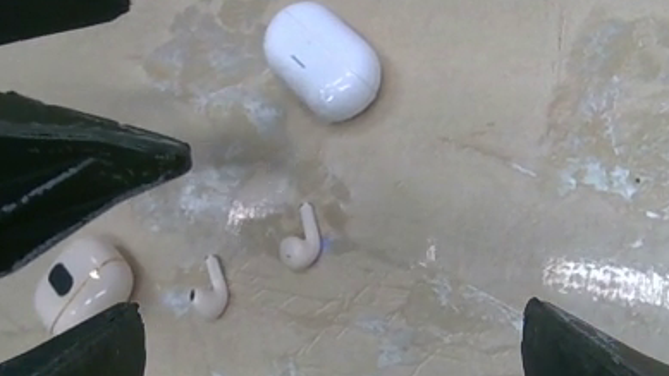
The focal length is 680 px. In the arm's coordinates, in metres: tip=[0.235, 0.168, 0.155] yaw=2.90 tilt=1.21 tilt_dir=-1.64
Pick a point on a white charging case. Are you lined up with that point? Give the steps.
White charging case: at (329, 66)
Spot straight below the gripper: (477, 373)
Error right in the image ~ -0.052 m
Error up in the image ~ 0.135 m
Image right, in the arm's axes = (cos(yaw), sin(yaw)) = (cos(2.90), sin(2.90)) = (-0.971, 0.239)
Image up, in the arm's axes = (-sin(yaw), cos(yaw)) = (-0.239, -0.971)
Move = error right * image right + error up * image up = -0.052 * (-0.971, 0.239) + 0.135 * (-0.239, -0.971) = (0.018, -0.144) m
Target = tip + move = (0.235, 0.168) + (0.018, -0.144) = (0.253, 0.024) m
Distance to move = sqrt(0.018**2 + (-0.144)**2) = 0.145 m
Lined up (within 0.02 m)? 0.145 >= 0.02, so no
